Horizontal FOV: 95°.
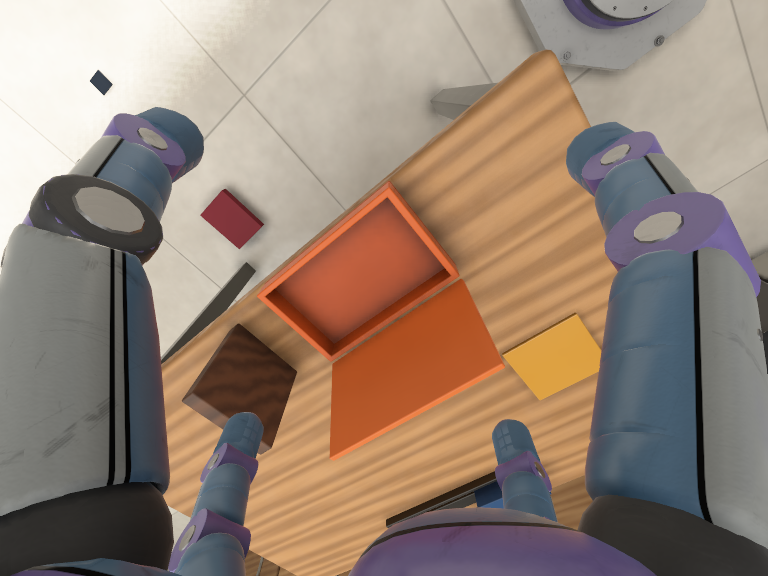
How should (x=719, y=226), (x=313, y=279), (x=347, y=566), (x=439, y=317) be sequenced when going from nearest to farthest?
1. (x=719, y=226)
2. (x=439, y=317)
3. (x=313, y=279)
4. (x=347, y=566)

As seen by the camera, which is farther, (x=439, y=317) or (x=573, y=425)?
(x=573, y=425)

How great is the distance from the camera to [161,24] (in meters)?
1.00

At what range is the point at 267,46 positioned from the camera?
1.02m

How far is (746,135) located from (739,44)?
273 mm

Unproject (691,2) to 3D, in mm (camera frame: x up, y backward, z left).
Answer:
(746, -925, -804)

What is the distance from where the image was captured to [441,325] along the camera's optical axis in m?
0.41

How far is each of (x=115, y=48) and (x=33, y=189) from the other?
0.60 m

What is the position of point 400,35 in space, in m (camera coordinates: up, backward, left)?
(0.718, -1.006, -0.047)

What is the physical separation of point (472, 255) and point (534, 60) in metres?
0.22

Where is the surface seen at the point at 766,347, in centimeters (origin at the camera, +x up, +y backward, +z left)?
(-17.9, -106.3, -114.9)

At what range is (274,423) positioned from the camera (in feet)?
1.52

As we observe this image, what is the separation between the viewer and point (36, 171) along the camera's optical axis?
47.41 inches

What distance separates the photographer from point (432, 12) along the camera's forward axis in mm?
980

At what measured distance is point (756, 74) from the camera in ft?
3.40

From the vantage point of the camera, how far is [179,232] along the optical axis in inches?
51.22

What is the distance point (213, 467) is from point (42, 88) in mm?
1500

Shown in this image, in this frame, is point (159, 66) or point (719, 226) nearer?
point (719, 226)

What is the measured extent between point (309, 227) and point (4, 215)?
1.10m

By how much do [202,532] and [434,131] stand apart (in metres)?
1.18

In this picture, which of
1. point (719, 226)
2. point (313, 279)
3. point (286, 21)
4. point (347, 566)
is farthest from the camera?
point (286, 21)

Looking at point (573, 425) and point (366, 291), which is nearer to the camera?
point (366, 291)

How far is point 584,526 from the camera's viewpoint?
51 mm
